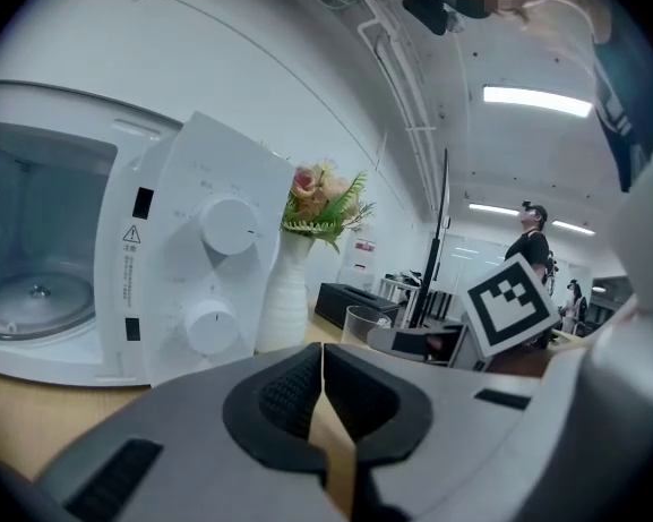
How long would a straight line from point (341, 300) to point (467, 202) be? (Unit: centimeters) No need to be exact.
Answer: Somewhere around 514cm.
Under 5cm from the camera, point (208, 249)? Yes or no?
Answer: No.
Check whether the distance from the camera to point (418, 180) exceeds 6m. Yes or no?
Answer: No.
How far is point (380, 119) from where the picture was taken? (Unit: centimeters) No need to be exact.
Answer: About 192cm from the camera.
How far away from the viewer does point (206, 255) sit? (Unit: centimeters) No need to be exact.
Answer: Roughly 10cm.
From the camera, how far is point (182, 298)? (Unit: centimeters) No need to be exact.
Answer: 10cm, roughly.
